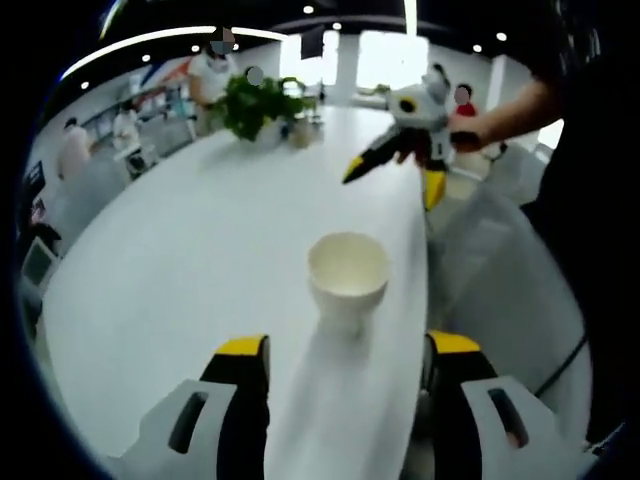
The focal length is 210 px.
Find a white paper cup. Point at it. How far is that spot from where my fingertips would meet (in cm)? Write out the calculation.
Where the fingertips would meet: at (338, 328), depth ~ 12.4 cm
White paper cup: at (350, 269), depth ~ 18.9 cm
Forward = object depth - fingertip depth = 18.9 - 12.4 = 6.5 cm
Right of the fingertips ~ 1.0 cm
Down from the fingertips ~ -3.0 cm
Distance = sqrt(forward**2 + right**2 + down**2) = sqrt(6.5**2 + 1.0**2 + (-3.0)**2) = 7.2 cm
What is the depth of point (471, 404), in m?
0.05
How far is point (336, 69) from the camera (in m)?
3.48
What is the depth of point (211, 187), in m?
0.50
